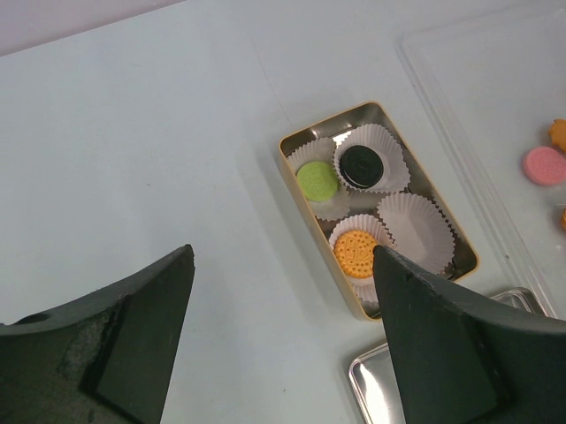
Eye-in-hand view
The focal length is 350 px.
**Question:** After turning the image 90 degrees clockwise, is the green cookie at column 317, row 178 above or below the pink cookie at column 543, row 162?
a. below
b. above
**Answer:** b

**Question:** If a robot told to pick up whichever of the green cookie at column 317, row 178 or the pink cookie at column 543, row 162 is on the right grabbed the wrong one, which did it grab?
a. the pink cookie
b. the green cookie
**Answer:** b

**Question:** From the middle of the image, which direction, left or right, should a sideways sweep go so that it reaches the border having never met the gold-rimmed rectangular metal tin at column 370, row 112?
a. right
b. left
**Answer:** b

